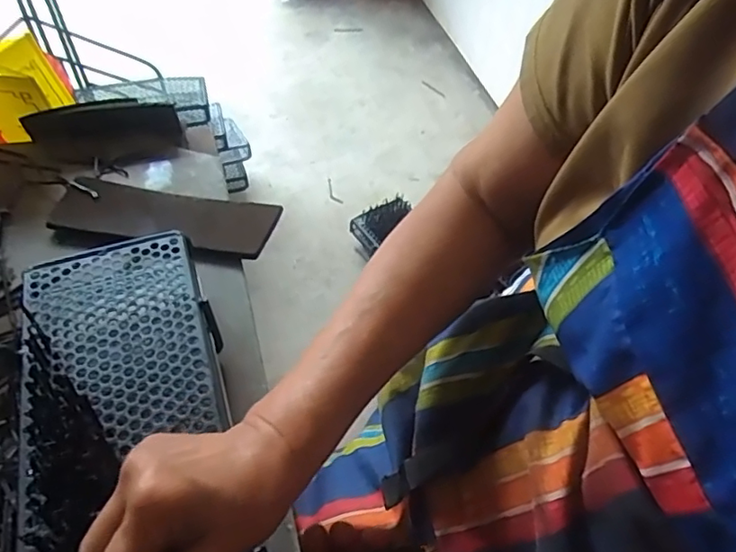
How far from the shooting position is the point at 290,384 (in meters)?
0.344

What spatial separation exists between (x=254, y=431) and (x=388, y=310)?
0.106m

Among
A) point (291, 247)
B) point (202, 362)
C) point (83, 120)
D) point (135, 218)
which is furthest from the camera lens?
point (291, 247)

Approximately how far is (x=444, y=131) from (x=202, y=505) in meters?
1.493

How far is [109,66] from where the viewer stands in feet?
4.121

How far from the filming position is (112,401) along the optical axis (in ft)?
1.435

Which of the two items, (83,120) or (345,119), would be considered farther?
(345,119)

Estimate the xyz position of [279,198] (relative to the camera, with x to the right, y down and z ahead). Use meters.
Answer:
(-0.221, -0.194, 1.416)

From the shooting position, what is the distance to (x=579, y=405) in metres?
0.307

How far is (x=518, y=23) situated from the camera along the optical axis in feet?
5.050

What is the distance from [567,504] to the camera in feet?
0.946

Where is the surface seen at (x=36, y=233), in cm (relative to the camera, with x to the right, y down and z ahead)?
(-37.7, -4.9, 64.5)

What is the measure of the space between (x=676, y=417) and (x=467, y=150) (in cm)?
21.5

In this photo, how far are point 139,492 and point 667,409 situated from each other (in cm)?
23.5

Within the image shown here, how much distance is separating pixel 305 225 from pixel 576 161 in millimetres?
1121

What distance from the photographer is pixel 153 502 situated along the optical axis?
0.870 feet

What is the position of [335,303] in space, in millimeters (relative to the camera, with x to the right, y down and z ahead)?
(-73, 61, 1252)

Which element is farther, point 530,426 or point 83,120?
point 83,120

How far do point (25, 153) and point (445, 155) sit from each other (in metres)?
1.104

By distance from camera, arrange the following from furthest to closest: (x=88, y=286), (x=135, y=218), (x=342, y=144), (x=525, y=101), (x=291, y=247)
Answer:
(x=342, y=144)
(x=291, y=247)
(x=135, y=218)
(x=88, y=286)
(x=525, y=101)

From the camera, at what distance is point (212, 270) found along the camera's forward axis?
621 mm

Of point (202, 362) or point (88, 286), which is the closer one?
point (202, 362)

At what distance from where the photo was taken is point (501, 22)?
156.7cm
